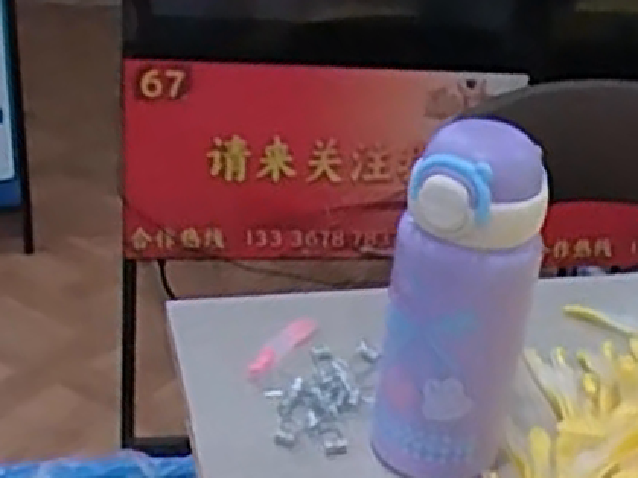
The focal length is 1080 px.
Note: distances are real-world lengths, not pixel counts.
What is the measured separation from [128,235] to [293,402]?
0.94m

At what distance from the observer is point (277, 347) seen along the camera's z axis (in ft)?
2.26

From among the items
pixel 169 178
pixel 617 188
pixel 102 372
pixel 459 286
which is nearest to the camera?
pixel 459 286

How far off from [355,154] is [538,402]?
2.937 ft

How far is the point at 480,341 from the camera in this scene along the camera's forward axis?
551mm

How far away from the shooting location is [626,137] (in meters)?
1.17

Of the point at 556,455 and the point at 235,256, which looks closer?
the point at 556,455

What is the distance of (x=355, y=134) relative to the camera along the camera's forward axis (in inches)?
59.85

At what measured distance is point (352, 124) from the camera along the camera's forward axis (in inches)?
59.47

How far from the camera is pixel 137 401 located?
1763 mm

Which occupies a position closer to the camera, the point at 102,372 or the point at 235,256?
the point at 235,256

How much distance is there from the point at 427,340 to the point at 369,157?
0.99 m

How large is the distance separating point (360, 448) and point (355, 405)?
36 millimetres

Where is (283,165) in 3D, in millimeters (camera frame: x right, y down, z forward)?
(-51, -107, 1566)

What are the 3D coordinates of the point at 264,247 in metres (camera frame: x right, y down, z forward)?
(-0.080, 0.012, 1.579)

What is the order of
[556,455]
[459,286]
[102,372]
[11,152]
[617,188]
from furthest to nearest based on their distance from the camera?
1. [11,152]
2. [102,372]
3. [617,188]
4. [556,455]
5. [459,286]

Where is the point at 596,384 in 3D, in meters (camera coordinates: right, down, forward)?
(0.175, 0.092, 0.673)

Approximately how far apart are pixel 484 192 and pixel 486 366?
102mm

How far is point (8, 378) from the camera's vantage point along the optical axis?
1812 millimetres

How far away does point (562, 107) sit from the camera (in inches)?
44.89

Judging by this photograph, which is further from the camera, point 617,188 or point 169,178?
point 169,178

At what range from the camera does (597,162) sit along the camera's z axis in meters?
1.19

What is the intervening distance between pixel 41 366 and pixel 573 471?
1.37 m
